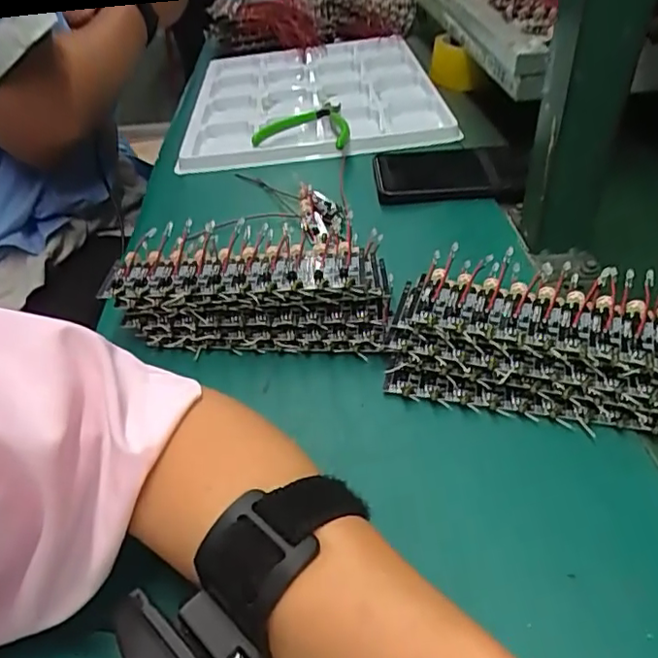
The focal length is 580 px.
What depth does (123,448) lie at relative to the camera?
0.208 meters

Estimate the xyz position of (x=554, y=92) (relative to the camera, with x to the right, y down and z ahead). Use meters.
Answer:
(0.143, -0.150, 0.370)

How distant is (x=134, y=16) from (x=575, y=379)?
664 millimetres

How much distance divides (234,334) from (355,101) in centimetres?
45.0

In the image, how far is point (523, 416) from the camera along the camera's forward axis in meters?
0.312

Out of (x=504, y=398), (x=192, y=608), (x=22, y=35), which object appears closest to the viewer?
(x=192, y=608)

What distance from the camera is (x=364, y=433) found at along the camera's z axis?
1.091 feet

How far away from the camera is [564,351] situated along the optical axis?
1.024 ft

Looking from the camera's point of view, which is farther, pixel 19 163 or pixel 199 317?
pixel 19 163

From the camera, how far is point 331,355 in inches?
14.13

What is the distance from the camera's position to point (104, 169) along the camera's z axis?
2.134 feet

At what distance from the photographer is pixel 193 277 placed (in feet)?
1.197

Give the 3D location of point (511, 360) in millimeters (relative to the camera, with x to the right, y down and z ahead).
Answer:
(100, 17, 318)

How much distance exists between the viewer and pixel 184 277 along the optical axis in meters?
0.368

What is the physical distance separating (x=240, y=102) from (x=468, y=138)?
0.314 m

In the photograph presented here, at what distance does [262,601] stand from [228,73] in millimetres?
879

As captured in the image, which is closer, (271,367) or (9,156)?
(271,367)

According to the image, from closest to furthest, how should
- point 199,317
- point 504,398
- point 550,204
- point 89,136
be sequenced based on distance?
point 504,398, point 199,317, point 550,204, point 89,136

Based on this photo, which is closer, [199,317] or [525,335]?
[525,335]

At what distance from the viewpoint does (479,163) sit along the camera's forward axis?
56.5 centimetres

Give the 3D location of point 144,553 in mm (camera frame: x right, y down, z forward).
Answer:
(-74, 90, 232)

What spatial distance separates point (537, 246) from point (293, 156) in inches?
10.94

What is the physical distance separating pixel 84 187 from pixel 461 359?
49.8 cm
